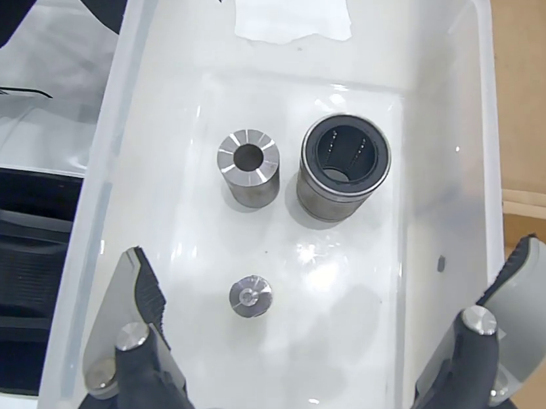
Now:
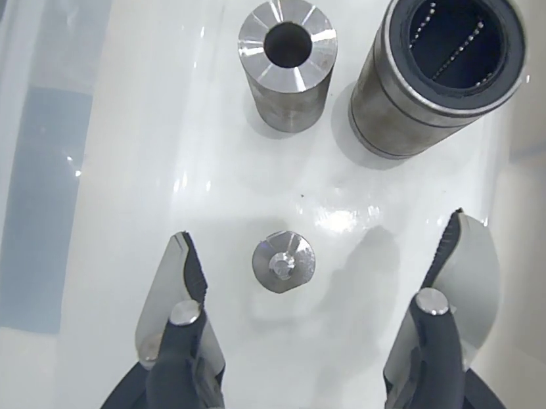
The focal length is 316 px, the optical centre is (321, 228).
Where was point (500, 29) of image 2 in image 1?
[373, 144]
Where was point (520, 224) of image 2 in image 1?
[421, 260]
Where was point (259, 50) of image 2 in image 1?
[231, 160]
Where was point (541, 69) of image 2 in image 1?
[423, 155]
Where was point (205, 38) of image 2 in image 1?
[195, 147]
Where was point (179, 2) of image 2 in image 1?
[176, 123]
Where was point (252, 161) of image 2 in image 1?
[229, 229]
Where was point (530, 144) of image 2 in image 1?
[422, 205]
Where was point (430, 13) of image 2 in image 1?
[334, 135]
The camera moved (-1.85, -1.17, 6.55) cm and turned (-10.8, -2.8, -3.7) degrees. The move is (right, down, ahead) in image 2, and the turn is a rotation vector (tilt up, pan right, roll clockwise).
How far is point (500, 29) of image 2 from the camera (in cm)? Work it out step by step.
Match in image 1: (373, 144)
Lens distortion: too large to triangulate
Depth ≈ 10.2 cm
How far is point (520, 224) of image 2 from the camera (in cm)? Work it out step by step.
Match in image 1: (421, 260)
Lens distortion: too large to triangulate
Depth ≈ 15.6 cm
